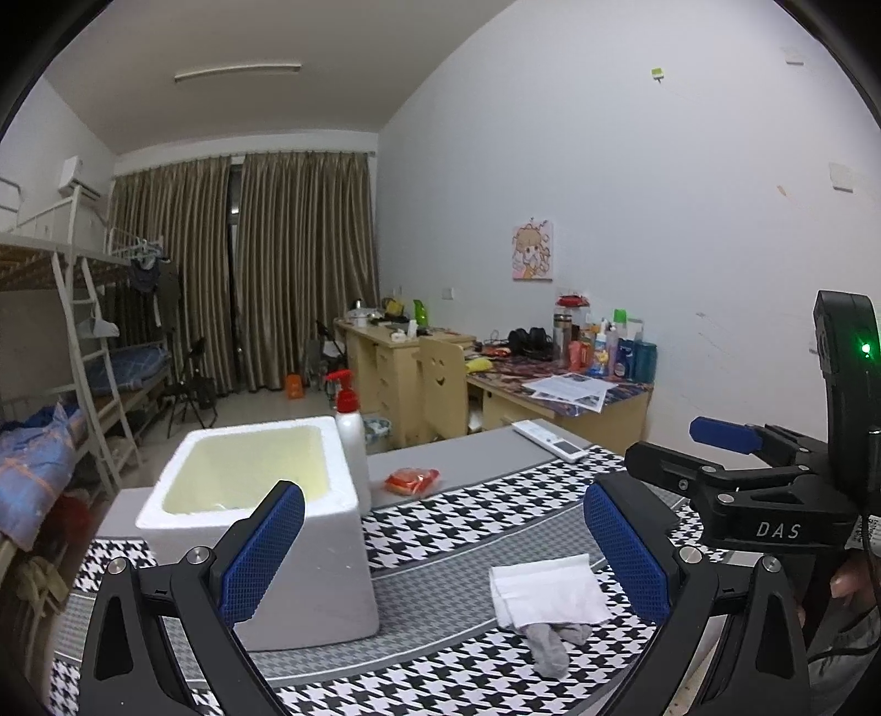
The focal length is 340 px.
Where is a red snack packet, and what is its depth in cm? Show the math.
Position in the image: (408, 481)
Opposite edges: (385, 482), (434, 482)
Span in the image = 434 - 385 = 49 px
Actual span: about 7.5 cm
Depth = focal length * actual span / span in the image = 340 * 7.5 / 49 = 52.0 cm
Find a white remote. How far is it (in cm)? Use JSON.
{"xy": [527, 428], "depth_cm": 69.0}
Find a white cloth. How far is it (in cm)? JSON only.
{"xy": [552, 590], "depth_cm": 28.1}
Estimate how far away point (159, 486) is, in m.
0.20
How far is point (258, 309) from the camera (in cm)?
326.1
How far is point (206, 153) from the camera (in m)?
2.45
